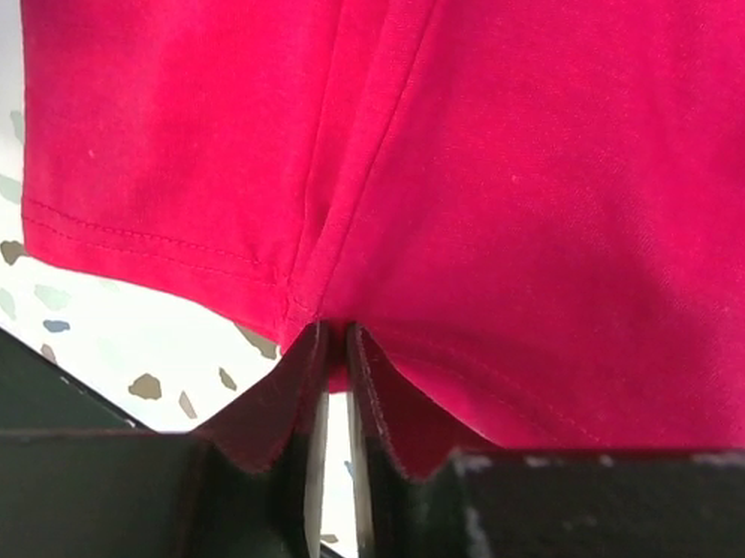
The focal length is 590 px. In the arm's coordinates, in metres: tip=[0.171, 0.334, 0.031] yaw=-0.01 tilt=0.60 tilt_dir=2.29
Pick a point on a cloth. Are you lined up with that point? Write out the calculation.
Cloth: at (497, 130)
Going straight down, the gripper lands at: (341, 330)
Error right in the picture: about 0.032 m
Error up in the picture: about 0.052 m
Picture right, in the arm's axes = (cos(yaw), sin(yaw)) = (cos(-0.01), sin(-0.01)) = (1.000, -0.010)
Picture up, in the arm's axes = (-sin(yaw), cos(yaw)) = (0.010, 1.000)
Move = error right * picture right + error up * picture up = 0.032 * (1.000, -0.010) + 0.052 * (0.010, 1.000) = (0.033, 0.052) m
New position = tip + move = (0.171, 0.334) + (0.033, 0.052) = (0.204, 0.386) m
Length of the move = sqrt(0.033^2 + 0.052^2) = 0.062 m
Lined up (within 0.02 m)? 0.062 >= 0.02, so no
